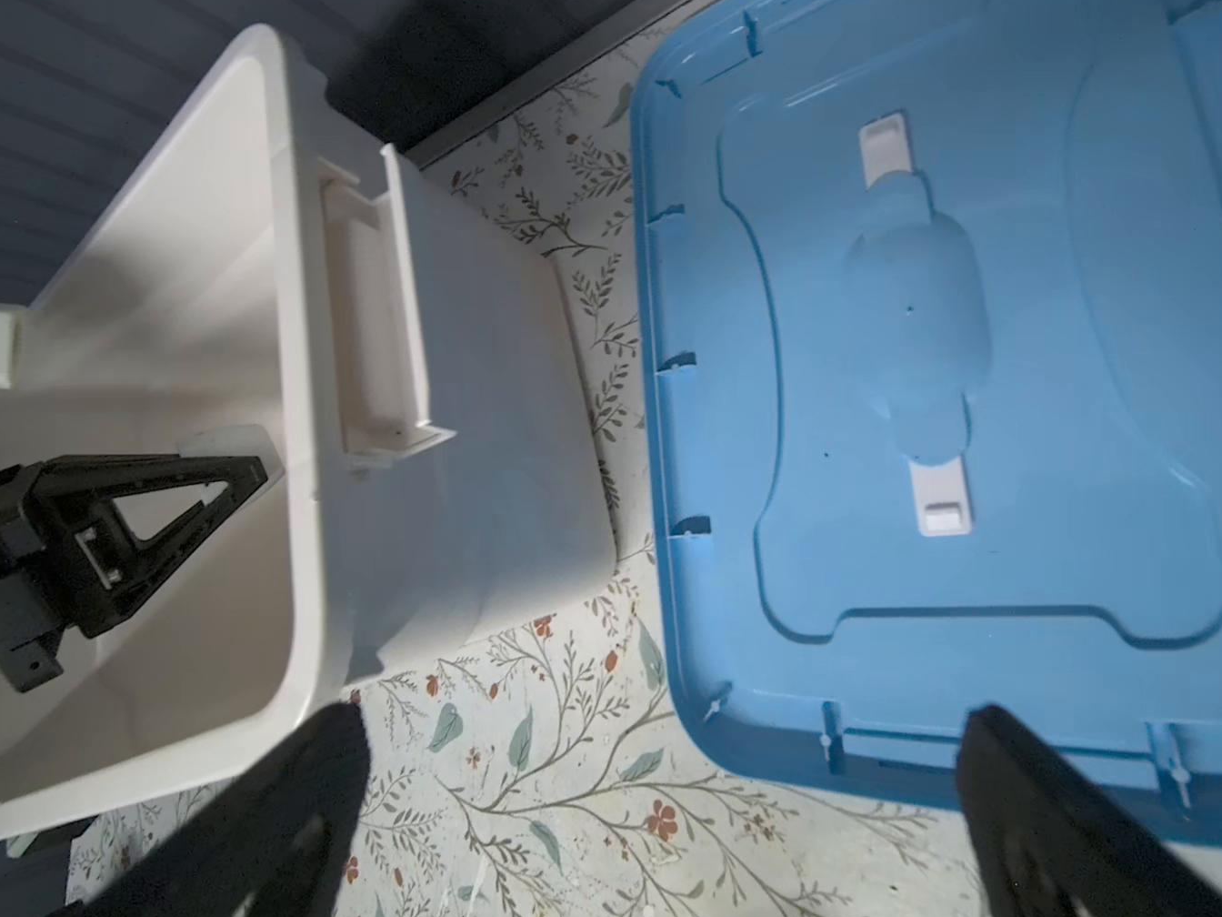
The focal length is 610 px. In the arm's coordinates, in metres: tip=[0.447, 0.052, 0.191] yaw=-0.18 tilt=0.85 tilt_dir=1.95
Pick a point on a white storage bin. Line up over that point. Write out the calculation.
White storage bin: at (280, 288)
Where the gripper would land: (884, 619)
Gap right in the picture ≈ -0.136 m
Gap up in the picture ≈ 0.098 m
Picture right, in the arm's axes = (cos(yaw), sin(yaw)) = (cos(-0.18), sin(-0.18)) = (0.984, -0.179)
Picture up, in the arm's axes = (-sin(yaw), cos(yaw)) = (0.179, 0.984)
Move = gap right × picture right + gap up × picture up = -0.136 × (0.984, -0.179) + 0.098 × (0.179, 0.984) = (-0.116, 0.121) m
New position = tip + move = (0.447, 0.052) + (-0.116, 0.121) = (0.331, 0.173) m
Length of the move = √((-0.116)² + 0.121²) = 0.168 m
Lined up to begin with (within 0.02 m)? 0.168 ≥ 0.02, so no
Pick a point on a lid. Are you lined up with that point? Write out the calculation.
Lid: at (1044, 467)
Where the gripper would land: (884, 619)
Gap right in the picture ≈ 0.060 m
Gap up in the picture ≈ 0.052 m
Picture right, in the arm's axes = (cos(yaw), sin(yaw)) = (cos(-0.18), sin(-0.18)) = (0.984, -0.179)
Picture up, in the arm's axes = (-sin(yaw), cos(yaw)) = (0.179, 0.984)
Move = gap right × picture right + gap up × picture up = 0.060 × (0.984, -0.179) + 0.052 × (0.179, 0.984) = (0.068, 0.040) m
New position = tip + move = (0.447, 0.052) + (0.068, 0.040) = (0.515, 0.092) m
Length of the move = √(0.068² + 0.040²) = 0.079 m
Lined up (within 0.02 m)? 0.079 ≥ 0.02, so no
